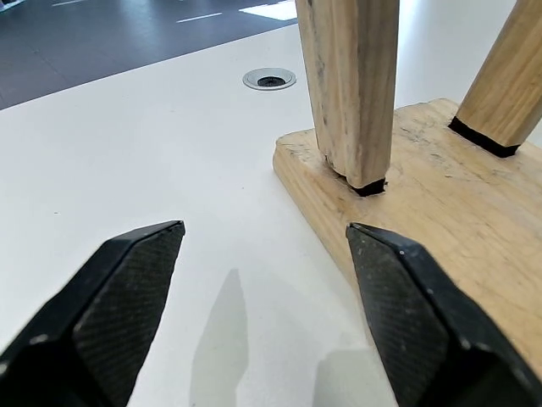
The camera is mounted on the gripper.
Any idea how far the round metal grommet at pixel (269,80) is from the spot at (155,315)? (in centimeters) 27.1 cm
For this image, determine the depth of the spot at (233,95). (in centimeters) 26.0 cm
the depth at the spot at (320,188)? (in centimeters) 13.5 cm
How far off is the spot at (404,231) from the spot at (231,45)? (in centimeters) 35.7 cm
